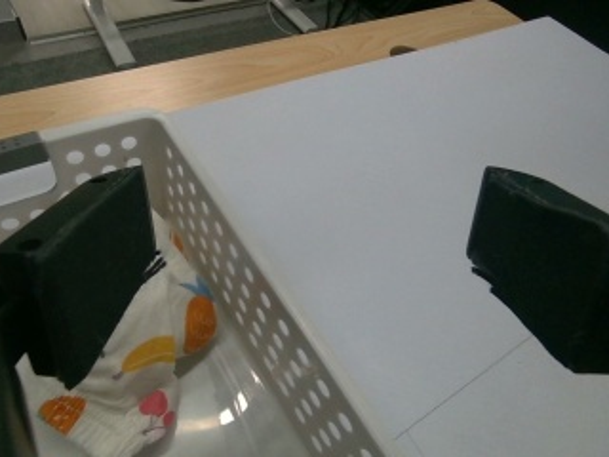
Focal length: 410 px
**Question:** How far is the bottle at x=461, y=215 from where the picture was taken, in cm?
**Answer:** I can't find the bottle in this picture.

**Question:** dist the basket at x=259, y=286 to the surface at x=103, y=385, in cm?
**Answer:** 7.9 cm

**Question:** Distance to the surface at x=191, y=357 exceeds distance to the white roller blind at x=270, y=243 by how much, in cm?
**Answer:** I can't find the white roller blind in this picture.

